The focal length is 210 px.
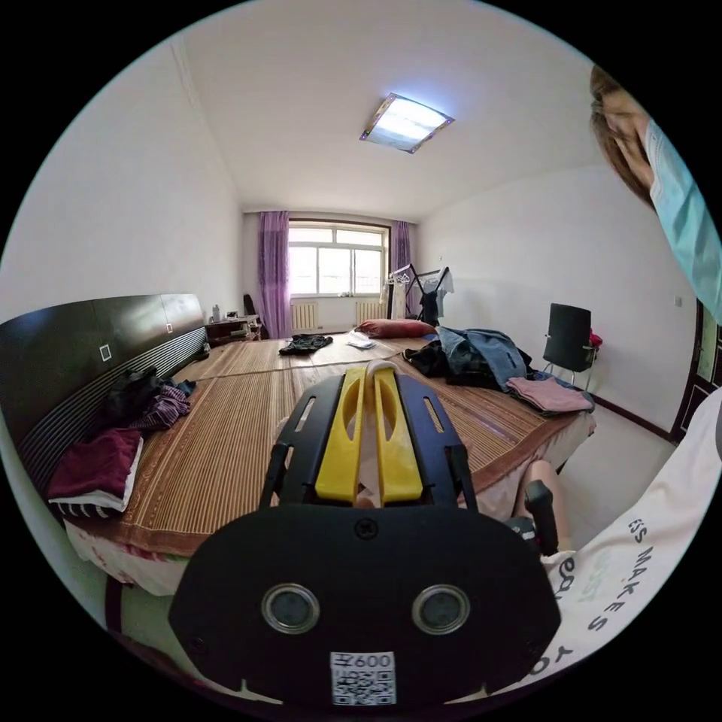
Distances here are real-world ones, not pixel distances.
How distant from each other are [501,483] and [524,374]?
2.922ft

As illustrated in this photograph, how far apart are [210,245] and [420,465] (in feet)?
12.728

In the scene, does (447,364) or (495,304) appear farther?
(495,304)

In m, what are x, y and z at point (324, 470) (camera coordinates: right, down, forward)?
(-0.014, 0.036, 0.070)

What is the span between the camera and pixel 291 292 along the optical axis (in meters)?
4.813

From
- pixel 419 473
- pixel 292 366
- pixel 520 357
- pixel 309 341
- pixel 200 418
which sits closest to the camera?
pixel 419 473

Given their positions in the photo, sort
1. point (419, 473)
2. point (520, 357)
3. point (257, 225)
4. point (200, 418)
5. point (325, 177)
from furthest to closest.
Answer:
point (257, 225) > point (325, 177) > point (520, 357) > point (200, 418) > point (419, 473)

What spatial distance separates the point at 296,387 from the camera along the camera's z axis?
1.205m

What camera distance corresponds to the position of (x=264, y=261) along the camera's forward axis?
4204 mm

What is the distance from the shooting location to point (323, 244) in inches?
188.02

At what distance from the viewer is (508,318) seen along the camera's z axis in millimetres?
3302

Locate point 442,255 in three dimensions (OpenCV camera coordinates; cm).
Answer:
(187.1, -271.8, 453.6)

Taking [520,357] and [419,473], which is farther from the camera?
[520,357]

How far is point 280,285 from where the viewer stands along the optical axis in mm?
4526

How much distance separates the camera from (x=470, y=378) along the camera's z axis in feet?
4.022

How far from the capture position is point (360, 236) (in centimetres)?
502.9

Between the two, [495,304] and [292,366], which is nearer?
[292,366]

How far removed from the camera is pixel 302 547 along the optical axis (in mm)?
41

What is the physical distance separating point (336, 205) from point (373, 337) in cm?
400.4

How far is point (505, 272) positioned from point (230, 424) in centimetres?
440.5

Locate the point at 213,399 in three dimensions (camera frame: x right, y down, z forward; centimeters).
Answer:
(-85.5, 17.8, 101.5)

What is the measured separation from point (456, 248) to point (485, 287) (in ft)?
4.099

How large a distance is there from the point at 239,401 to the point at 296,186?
4.405m
